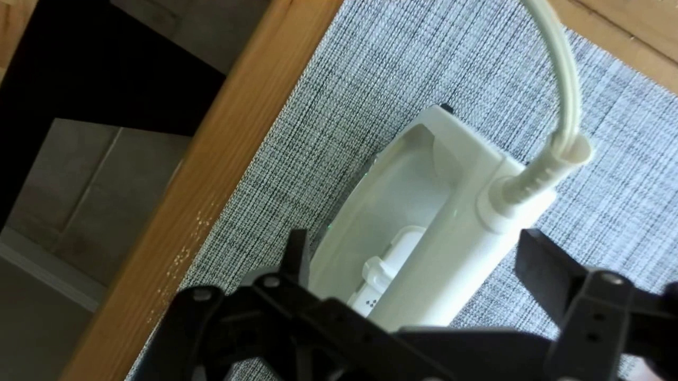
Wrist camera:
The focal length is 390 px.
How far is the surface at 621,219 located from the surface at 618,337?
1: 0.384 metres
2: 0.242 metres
2
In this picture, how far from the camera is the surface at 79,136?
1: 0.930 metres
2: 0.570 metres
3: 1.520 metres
1
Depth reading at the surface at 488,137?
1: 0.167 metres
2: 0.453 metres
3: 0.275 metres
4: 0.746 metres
3
